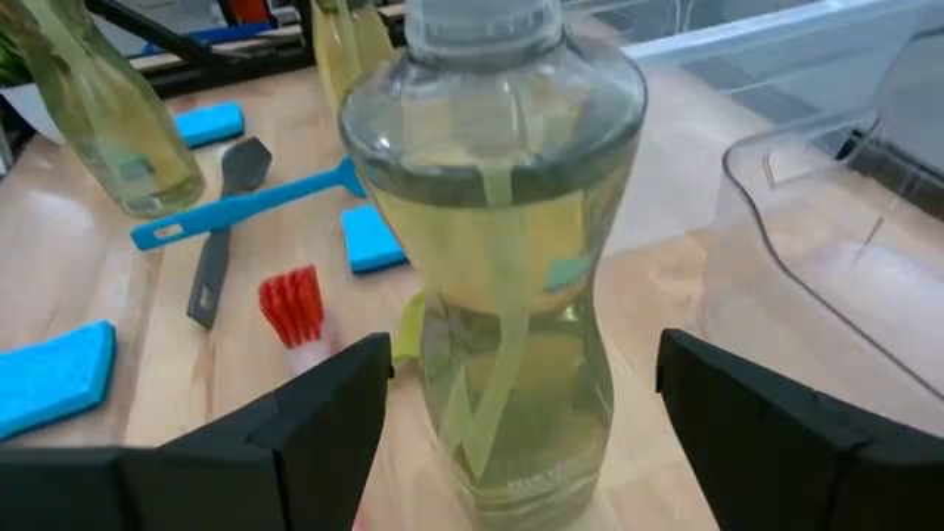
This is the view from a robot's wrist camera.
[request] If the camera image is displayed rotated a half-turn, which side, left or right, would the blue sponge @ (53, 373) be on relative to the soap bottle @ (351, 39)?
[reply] Right
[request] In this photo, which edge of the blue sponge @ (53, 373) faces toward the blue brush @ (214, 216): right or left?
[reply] Right
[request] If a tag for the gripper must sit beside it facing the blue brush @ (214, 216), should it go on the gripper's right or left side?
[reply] Left
